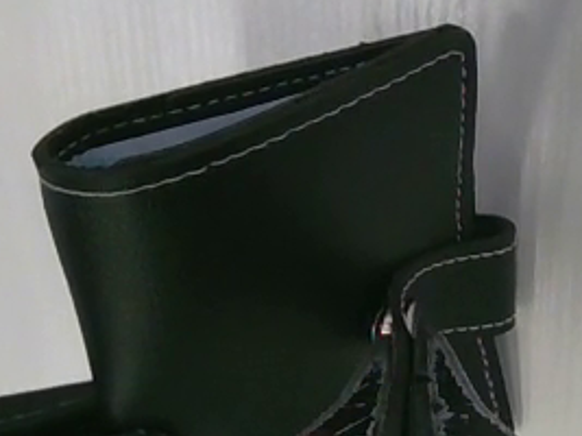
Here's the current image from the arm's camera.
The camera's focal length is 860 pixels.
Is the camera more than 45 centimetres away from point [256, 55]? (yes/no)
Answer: no
